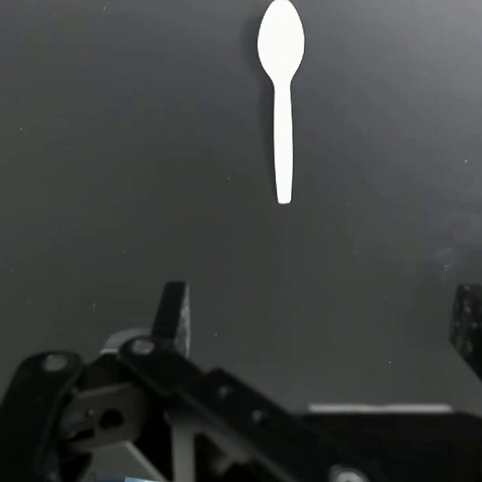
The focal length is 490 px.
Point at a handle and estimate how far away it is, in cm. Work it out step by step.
Pixel: (284, 149)
Edges: (283, 85), (283, 203)
Size in the image = 203 - 85 = 118 px
Physical size ~ 9.2 cm
Distance = focal length * physical size / size in the image = 490 * 9.2 / 118 = 38.2 cm
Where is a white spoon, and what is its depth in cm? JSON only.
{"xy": [280, 31], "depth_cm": 34.1}
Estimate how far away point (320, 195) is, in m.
0.395
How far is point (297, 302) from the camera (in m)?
0.435
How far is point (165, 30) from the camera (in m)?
0.350
